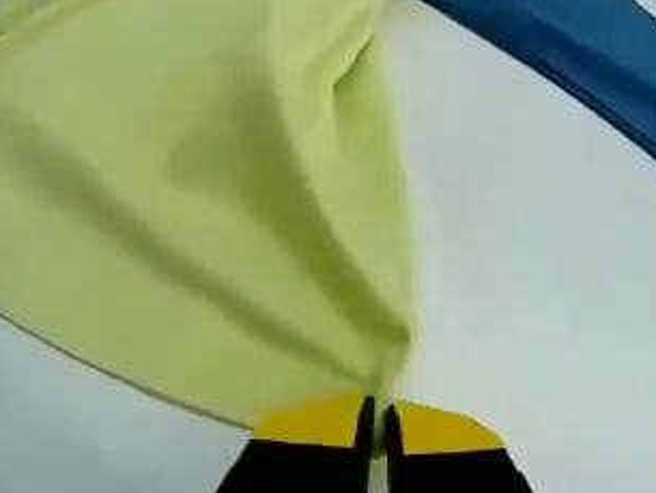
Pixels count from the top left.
the depth at the spot at pixel (89, 214) in cm?
around 14.8 cm

From where this photo was taken, how far away is the spot at pixel (41, 435) in cm?
around 11.9 cm

Given the spot at pixel (482, 151) and the spot at pixel (231, 341), return the one closer to the camera.
the spot at pixel (231, 341)

What's the range from the camera to the spot at pixel (390, 218) in cm?
around 14.6 cm

Is the spot at pixel (158, 78) in front of the spot at pixel (646, 388), as seen from the camera?
no

Could you tell me how far apart the spot at pixel (41, 435) and the spot at pixel (482, 151) really are in cm?
around 18.6 cm

